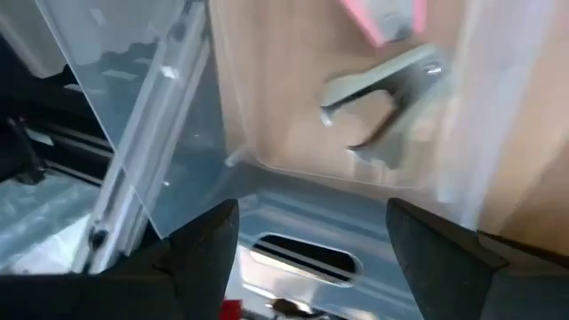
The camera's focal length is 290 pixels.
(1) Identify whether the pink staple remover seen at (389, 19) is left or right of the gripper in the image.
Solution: Right.
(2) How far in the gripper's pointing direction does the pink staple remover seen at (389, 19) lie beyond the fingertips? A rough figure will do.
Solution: 0.03 metres.
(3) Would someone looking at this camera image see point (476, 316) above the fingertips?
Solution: No.
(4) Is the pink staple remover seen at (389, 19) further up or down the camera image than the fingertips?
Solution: Up.
